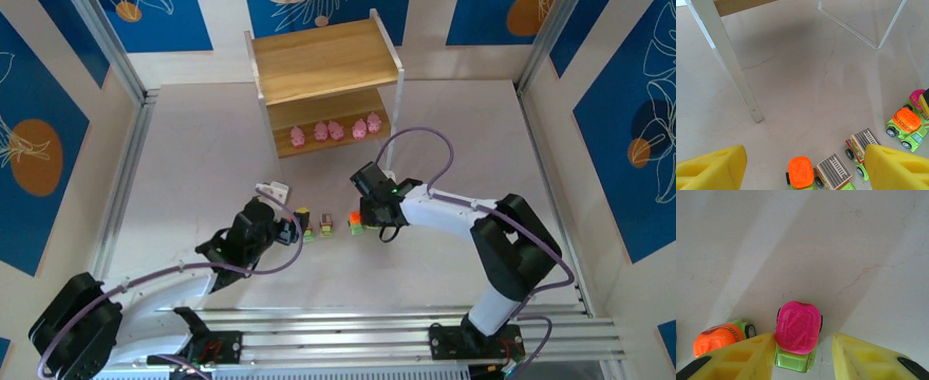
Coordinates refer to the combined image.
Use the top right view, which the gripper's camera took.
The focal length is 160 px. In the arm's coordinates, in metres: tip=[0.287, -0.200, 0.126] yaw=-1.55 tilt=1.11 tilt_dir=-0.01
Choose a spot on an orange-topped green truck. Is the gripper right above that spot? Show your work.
Orange-topped green truck: pixel (800, 172)
Where the gripper would land: (801, 176)
Gap right in the image ≈ -0.001 m
Gap up in the image ≈ 0.004 m
Image right, in the arm's axes = (cos(yaw), sin(yaw)) = (cos(-1.55), sin(-1.55)) = (0.021, -1.000)
Image up, in the arm's axes = (-sin(yaw), cos(yaw)) = (1.000, 0.021)
Move = gap right · image right + gap up · image up = -0.001 · (0.021, -1.000) + 0.004 · (1.000, 0.021) = (0.004, 0.001) m
Target = tip + move = (0.287, -0.200) + (0.004, 0.001) = (0.291, -0.199) m
Length of the move = √(0.004² + 0.001²) = 0.004 m
Lined up (within 0.02 m)? 0.004 < 0.02, so yes
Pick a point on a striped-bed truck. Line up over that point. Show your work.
Striped-bed truck: pixel (834, 170)
Where the gripper would land: (801, 176)
Gap right in the image ≈ 0.034 m
Gap up in the image ≈ 0.006 m
Image right, in the arm's axes = (cos(yaw), sin(yaw)) = (cos(-1.55), sin(-1.55)) = (0.021, -1.000)
Image up, in the arm's axes = (-sin(yaw), cos(yaw)) = (1.000, 0.021)
Move = gap right · image right + gap up · image up = 0.034 · (0.021, -1.000) + 0.006 · (1.000, 0.021) = (0.007, -0.034) m
Target = tip + move = (0.287, -0.200) + (0.007, -0.034) = (0.294, -0.234) m
Length of the move = √(0.007² + (-0.034)²) = 0.035 m
Lined up to begin with (within 0.02 m)? 0.035 ≥ 0.02, so no
